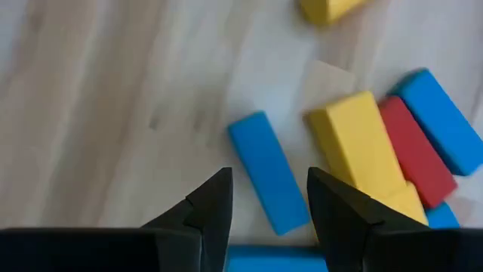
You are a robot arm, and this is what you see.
1. Which of the two, the blue block at column 252, row 134 or the red block at column 426, row 172, is farther from the gripper's fingertips right now?
the red block
2. In which vertical direction within the image would the gripper move toward the yellow block at column 319, row 15?
up
3. For the red block at column 426, row 172 to end up at the yellow block at column 319, row 15, does it shift right or left?
left
